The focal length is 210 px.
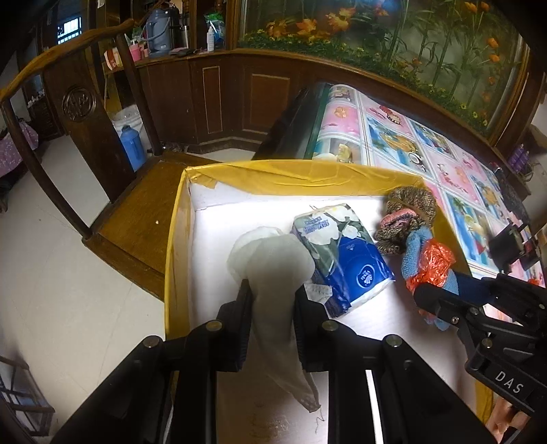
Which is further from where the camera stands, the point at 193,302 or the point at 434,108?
the point at 434,108

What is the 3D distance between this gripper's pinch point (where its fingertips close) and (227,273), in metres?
0.034

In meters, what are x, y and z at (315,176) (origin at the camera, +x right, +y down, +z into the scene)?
(0.035, -0.044, 0.167)

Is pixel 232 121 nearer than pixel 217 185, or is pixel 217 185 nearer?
pixel 217 185

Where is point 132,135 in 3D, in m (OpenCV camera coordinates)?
(-0.905, -0.612, 1.023)

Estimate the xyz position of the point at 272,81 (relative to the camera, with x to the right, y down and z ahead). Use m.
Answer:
(-0.002, -0.869, 1.007)

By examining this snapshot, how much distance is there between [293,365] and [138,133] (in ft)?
5.051

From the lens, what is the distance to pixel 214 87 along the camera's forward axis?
1041 mm

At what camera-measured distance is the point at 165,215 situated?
1.662 feet

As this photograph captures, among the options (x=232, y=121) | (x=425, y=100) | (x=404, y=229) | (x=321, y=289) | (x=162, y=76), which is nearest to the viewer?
(x=321, y=289)

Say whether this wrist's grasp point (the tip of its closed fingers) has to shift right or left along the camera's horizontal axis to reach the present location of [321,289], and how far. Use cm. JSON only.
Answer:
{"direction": "right", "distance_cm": 3.0}

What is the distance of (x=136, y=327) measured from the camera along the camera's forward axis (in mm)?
726

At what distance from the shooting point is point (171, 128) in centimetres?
123.2

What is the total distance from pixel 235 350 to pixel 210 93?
139.1 centimetres

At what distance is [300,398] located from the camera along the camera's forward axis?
3.17 inches

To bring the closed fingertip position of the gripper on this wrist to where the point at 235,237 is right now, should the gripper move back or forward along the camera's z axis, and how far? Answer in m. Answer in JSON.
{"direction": "forward", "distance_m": 0.028}

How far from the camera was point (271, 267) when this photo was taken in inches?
4.36

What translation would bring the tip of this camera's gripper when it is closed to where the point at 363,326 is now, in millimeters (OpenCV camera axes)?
(68, 37, 4)

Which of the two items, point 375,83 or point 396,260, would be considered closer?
point 396,260

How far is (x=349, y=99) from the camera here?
0.367 meters

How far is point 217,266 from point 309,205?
0.311 ft

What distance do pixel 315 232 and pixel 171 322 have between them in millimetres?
105

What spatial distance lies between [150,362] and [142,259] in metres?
0.463

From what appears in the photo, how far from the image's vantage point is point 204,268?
0.143 meters

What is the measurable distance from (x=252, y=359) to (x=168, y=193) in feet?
1.822

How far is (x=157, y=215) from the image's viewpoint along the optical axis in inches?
19.81

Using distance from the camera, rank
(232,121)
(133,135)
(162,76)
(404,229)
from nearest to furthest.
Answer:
(404,229) < (162,76) < (133,135) < (232,121)
